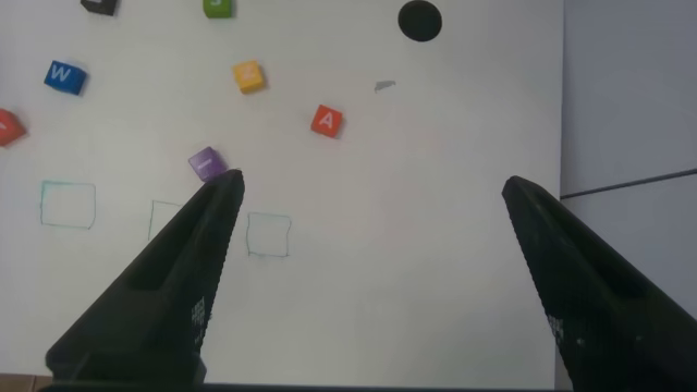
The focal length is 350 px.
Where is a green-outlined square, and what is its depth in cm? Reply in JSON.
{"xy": [69, 197], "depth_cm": 39.9}
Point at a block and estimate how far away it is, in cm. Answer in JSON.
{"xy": [66, 76], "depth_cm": 39.7}
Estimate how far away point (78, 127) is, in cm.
40.8
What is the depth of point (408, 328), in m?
0.42
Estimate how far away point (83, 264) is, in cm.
39.3
